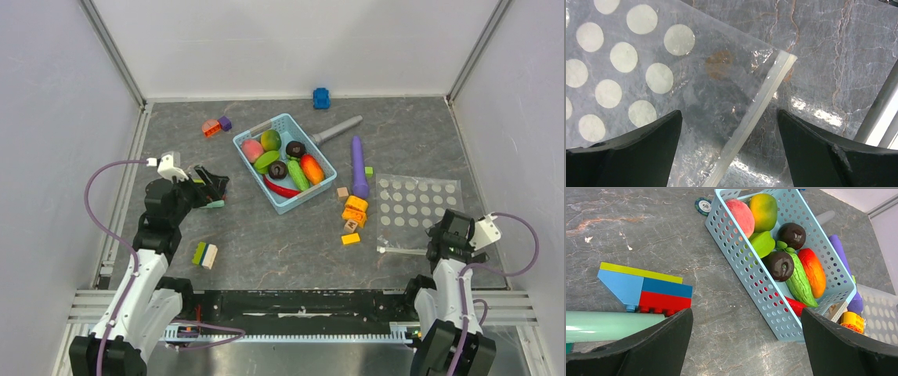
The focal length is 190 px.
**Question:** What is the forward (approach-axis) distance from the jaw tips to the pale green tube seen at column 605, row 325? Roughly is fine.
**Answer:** 2 cm

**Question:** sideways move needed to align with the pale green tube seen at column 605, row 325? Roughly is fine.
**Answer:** left 16 cm

